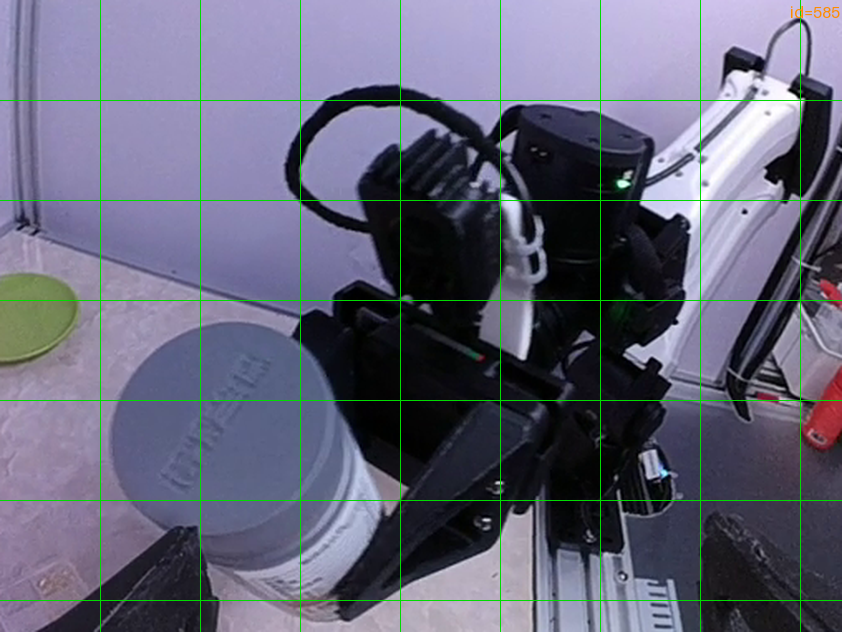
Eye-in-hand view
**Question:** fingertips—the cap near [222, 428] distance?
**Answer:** 53 millimetres

